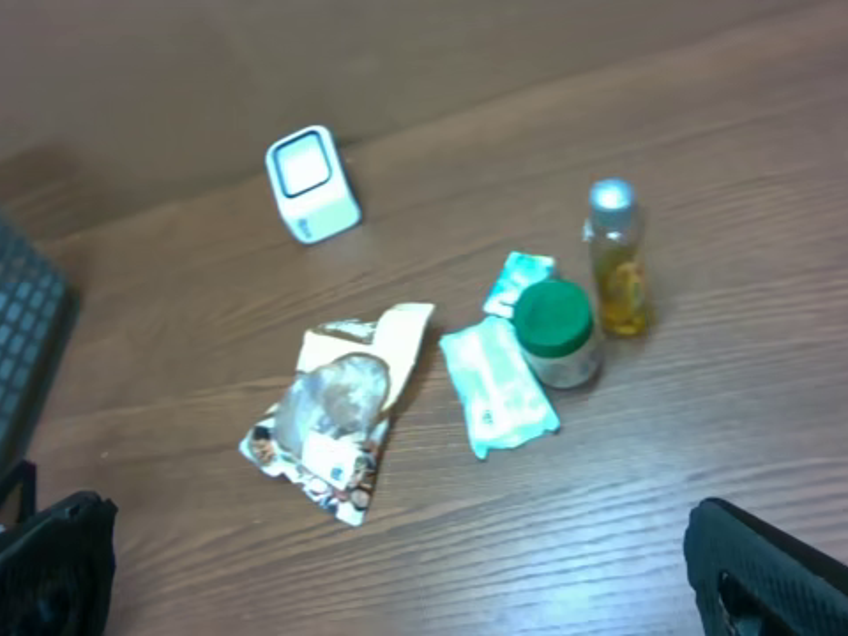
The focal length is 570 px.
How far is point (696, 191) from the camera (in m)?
0.585
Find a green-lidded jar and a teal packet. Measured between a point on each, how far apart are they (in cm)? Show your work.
Green-lidded jar: at (553, 318), depth ≈ 47.0 cm
Teal packet: at (511, 416), depth ≈ 50.7 cm
Difference across the image ≈ 9.1 cm
Depth difference = 50.7 − 47.0 = 3.7 cm
Distance = √(difference across the image² + depth difference²) = √(9.1² + 3.7²) = 9.8 cm
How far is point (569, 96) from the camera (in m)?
0.731
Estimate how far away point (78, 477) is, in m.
0.676
